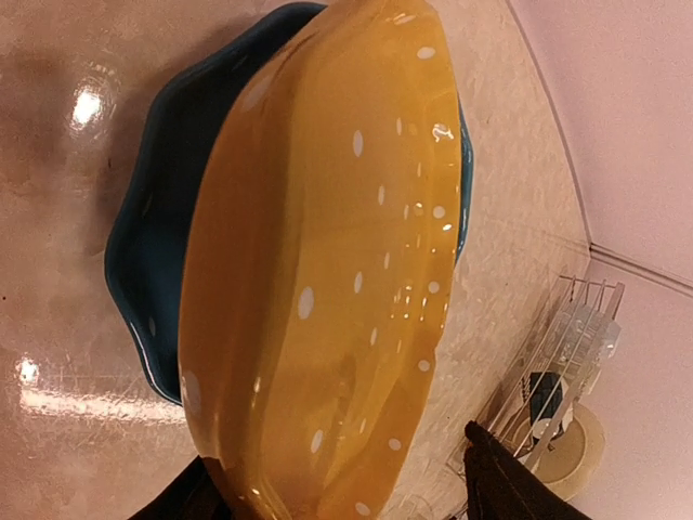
**you need to point at the blue plate located at (146,272) - up or down in your camera picture? Tell me briefly.**
Up in the wrist-cam view.

**How far apart sideways are the gripper tips and the blue plate located at (146,272), and in what direction? Answer in a sentence.**
I'd say 64 millimetres to the left.

**What depth does the camera see the blue plate located at (146,272) at? Tell me briefly.**
Close to 109 millimetres.

